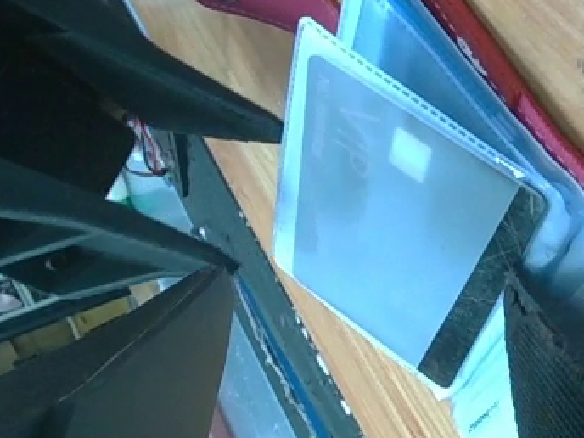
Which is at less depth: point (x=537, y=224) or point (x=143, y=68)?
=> point (x=537, y=224)
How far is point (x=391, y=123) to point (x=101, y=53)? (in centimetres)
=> 10.0 cm
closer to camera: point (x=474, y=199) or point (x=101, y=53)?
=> point (x=474, y=199)
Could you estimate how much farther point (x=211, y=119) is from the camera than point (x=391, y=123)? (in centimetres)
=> 7.3 cm
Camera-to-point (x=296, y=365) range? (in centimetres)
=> 38.9 cm
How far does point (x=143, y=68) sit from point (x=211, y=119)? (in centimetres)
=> 2.3 cm
